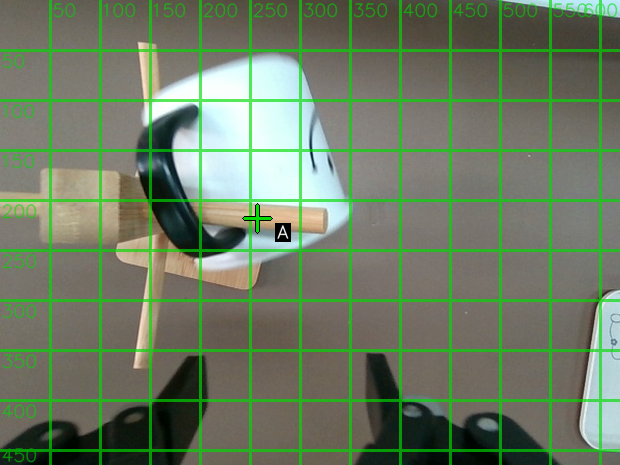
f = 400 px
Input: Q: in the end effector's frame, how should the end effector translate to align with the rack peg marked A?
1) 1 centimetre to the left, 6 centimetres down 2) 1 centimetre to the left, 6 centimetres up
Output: 2
